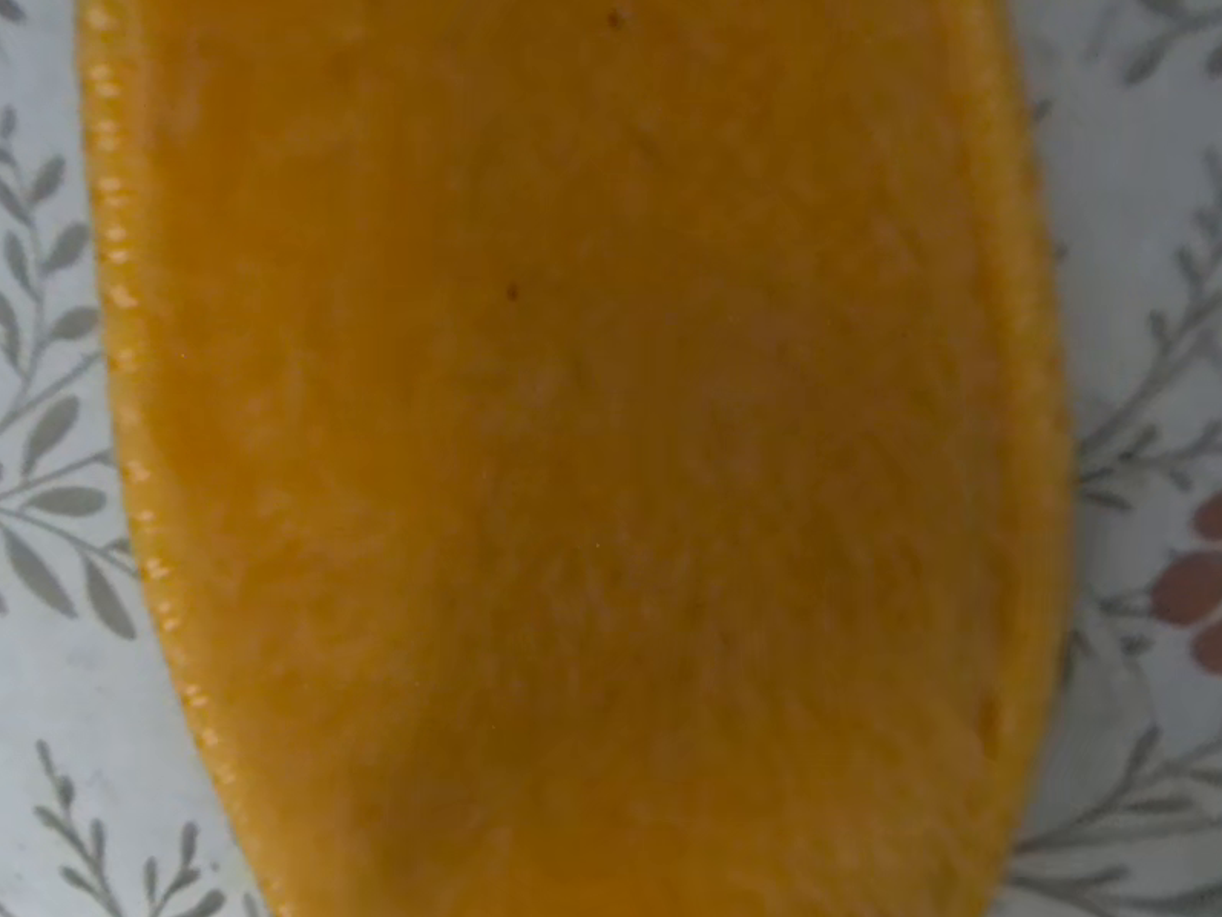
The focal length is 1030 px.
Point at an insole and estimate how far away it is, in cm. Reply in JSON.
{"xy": [589, 405], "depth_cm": 8.3}
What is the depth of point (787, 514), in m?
0.082
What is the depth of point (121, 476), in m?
0.094
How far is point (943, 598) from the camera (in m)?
0.081
